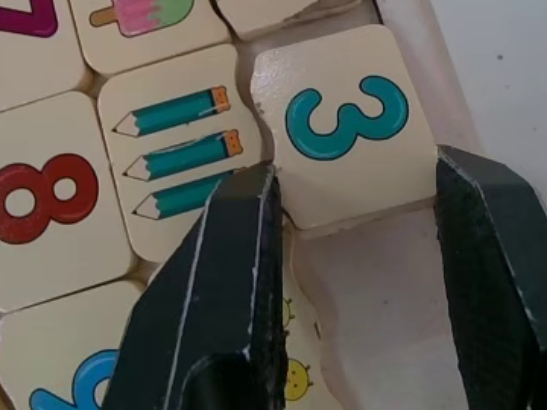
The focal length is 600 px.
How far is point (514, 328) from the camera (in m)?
0.064
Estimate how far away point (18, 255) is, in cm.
10.5
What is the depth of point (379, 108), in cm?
10.0
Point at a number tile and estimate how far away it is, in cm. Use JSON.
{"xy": [34, 181], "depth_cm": 10.7}
